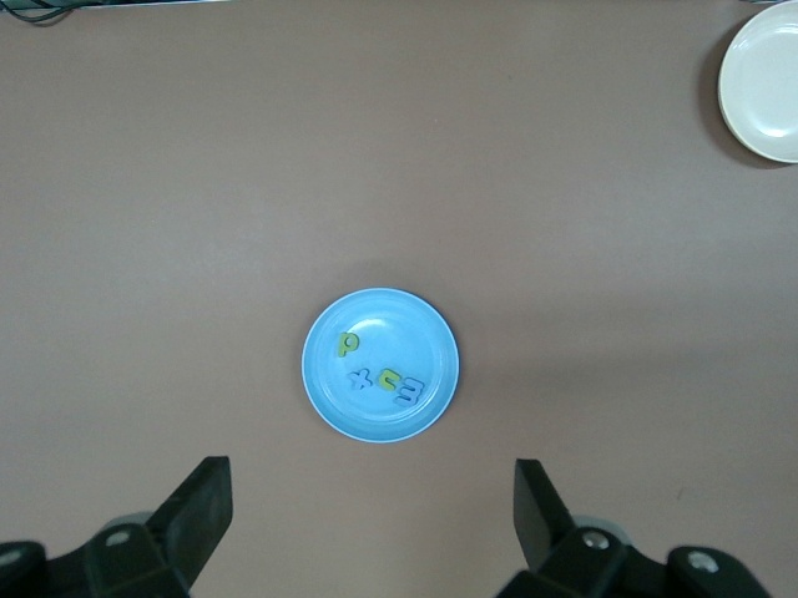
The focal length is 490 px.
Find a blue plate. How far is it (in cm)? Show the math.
Pixel: (380, 361)
Edge pixels: (302, 365), (458, 365)
Size in pixels = 458 - 302 = 156 px
Real size ≈ 19.9 cm
Depth = focal length * real size / size in pixels = 490 * 19.9 / 156 = 62.5 cm
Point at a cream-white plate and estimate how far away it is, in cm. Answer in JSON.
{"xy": [757, 81], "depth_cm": 61.4}
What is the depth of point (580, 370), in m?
0.64
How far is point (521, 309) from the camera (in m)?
0.64
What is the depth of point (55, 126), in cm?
61.9
